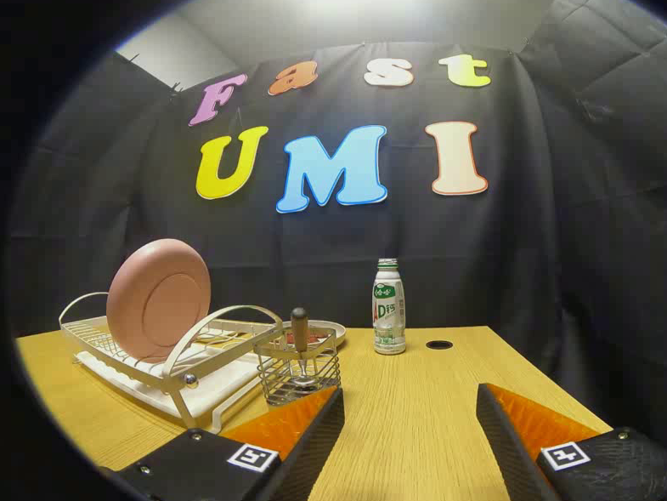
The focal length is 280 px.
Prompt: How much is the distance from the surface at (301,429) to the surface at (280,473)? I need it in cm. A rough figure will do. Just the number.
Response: 4

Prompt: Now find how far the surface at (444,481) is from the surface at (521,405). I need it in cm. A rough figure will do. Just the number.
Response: 12

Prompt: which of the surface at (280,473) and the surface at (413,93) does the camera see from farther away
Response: surface at (413,93)

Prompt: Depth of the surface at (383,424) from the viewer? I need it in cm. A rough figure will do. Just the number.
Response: 24

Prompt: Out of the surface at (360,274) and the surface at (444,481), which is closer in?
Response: surface at (444,481)

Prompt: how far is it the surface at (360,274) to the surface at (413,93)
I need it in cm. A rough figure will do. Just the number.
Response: 74

